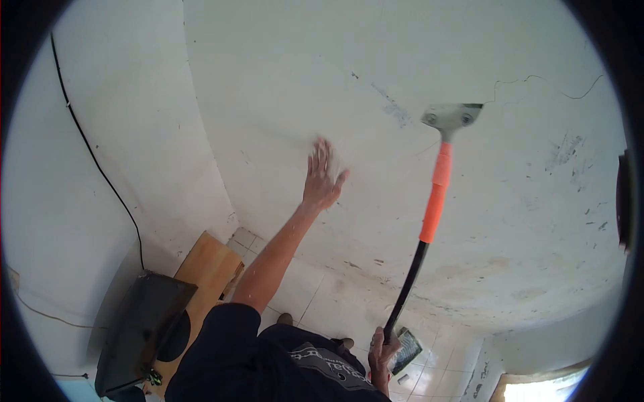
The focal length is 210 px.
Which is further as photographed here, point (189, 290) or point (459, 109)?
point (189, 290)

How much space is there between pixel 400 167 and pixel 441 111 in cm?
20.3

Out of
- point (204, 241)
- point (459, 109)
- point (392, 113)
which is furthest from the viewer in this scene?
point (204, 241)

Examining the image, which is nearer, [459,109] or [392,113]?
[459,109]

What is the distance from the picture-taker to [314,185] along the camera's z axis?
0.517 meters

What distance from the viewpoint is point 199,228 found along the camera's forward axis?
3.443ft

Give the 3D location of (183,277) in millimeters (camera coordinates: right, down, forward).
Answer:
(-778, 440, 945)

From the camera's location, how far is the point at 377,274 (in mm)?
1070

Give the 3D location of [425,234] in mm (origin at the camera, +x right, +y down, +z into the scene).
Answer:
(185, 57, 320)

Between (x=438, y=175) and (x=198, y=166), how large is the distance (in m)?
0.890

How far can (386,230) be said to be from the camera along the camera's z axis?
70.6 centimetres

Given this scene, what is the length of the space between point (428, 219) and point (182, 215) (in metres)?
0.991

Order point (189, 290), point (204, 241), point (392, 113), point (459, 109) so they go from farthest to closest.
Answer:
point (204, 241) > point (189, 290) > point (392, 113) > point (459, 109)

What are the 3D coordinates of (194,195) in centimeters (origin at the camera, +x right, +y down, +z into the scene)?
(-59.4, -2.9, 86.8)

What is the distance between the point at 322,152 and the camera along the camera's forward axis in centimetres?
52.0

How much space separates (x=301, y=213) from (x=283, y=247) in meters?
0.088

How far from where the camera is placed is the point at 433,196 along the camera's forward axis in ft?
0.979

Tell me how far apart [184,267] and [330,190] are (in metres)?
1.026

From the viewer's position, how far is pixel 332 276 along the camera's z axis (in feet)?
4.762

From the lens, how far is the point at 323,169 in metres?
0.524

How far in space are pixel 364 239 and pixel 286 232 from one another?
477 millimetres

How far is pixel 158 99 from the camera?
43.7 cm
